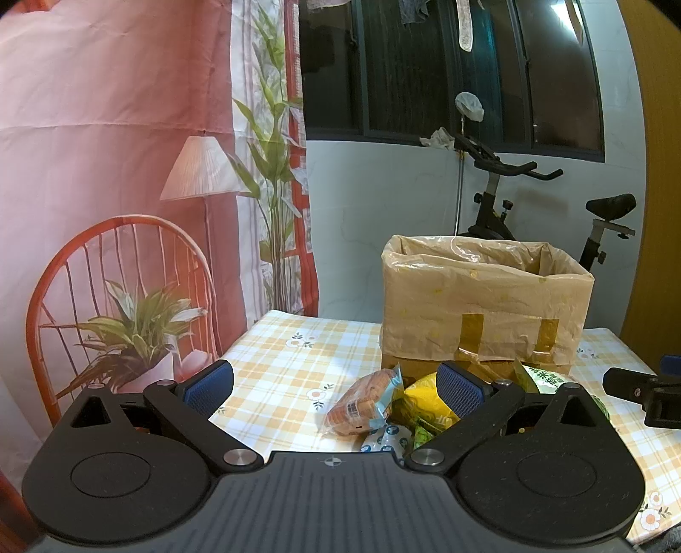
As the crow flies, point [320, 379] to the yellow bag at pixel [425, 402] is twenty-four centimetres.
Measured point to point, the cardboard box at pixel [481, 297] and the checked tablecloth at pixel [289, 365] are thirty-six centimetres apart.
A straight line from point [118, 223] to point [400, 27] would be one hundred ninety-eight centimetres long.
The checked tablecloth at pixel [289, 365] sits fifty-seven centimetres from the camera.
